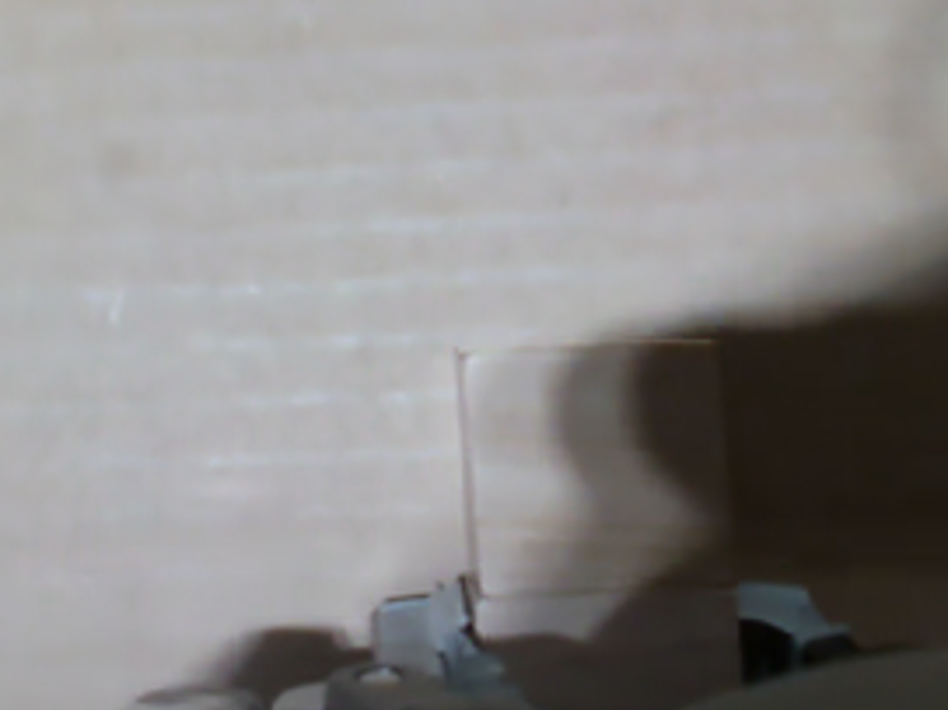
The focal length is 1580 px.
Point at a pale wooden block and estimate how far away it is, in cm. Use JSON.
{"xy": [589, 421], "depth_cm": 21.4}
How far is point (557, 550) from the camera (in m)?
0.210
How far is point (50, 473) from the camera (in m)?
0.224
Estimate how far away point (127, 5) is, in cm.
22.9
